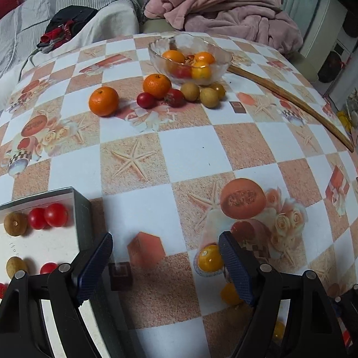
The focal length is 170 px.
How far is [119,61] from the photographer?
0.25 meters

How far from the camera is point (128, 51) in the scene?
272mm

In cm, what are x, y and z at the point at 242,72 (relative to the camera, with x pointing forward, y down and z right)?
(25.5, -19.9, 12.2)

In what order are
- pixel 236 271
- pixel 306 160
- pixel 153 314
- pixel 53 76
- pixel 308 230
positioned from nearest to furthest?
1. pixel 236 271
2. pixel 153 314
3. pixel 308 230
4. pixel 306 160
5. pixel 53 76

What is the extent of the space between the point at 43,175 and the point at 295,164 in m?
0.31

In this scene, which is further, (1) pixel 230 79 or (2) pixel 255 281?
(1) pixel 230 79

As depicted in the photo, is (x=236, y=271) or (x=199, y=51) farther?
(x=199, y=51)

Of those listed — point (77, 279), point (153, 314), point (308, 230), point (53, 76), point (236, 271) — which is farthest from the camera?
point (53, 76)

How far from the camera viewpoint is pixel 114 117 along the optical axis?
0.622ft

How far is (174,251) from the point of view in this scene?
0.13 metres

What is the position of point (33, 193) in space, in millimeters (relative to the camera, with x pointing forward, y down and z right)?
(139, 14, -163)

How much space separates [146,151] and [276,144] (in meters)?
0.17

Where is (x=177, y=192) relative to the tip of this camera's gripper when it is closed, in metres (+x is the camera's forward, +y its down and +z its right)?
(0.028, -0.029, 0.009)

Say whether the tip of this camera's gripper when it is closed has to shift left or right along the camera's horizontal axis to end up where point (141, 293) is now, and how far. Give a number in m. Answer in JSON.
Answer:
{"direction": "left", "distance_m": 0.019}

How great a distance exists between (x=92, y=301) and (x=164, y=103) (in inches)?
8.74

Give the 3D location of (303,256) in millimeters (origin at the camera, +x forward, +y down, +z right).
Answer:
(138, 83, 142)

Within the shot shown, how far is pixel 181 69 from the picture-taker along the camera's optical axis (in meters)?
0.19

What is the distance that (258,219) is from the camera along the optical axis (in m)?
0.15

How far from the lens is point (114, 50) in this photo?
0.27 m

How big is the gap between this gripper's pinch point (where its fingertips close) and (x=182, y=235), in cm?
2.0

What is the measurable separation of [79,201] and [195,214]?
9.9 centimetres

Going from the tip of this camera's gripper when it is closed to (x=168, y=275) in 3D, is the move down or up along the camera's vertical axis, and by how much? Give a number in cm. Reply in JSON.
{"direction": "down", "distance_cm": 3.8}

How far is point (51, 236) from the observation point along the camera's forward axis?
12.1 centimetres

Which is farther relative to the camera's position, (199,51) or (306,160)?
(199,51)

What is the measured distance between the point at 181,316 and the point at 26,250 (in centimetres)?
16.5

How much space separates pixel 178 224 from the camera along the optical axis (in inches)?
5.67

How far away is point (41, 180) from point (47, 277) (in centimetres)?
13.8
